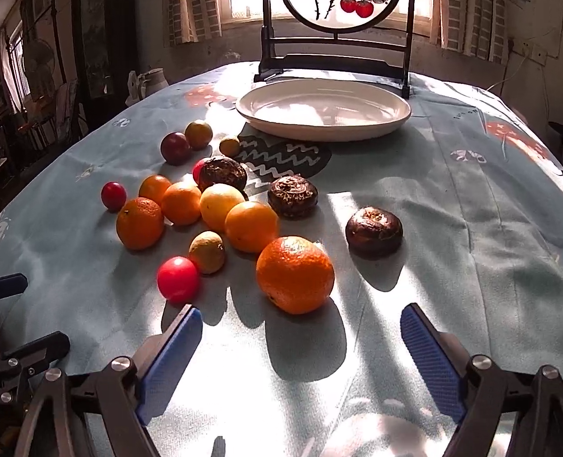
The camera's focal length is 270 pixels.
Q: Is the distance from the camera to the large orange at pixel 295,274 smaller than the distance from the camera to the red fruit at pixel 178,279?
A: Yes.
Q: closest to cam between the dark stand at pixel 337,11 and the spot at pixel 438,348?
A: The spot at pixel 438,348.
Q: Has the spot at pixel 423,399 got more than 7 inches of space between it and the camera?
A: No.
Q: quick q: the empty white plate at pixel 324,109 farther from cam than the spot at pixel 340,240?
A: Yes.
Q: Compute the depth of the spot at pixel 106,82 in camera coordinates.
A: 1.298 metres.
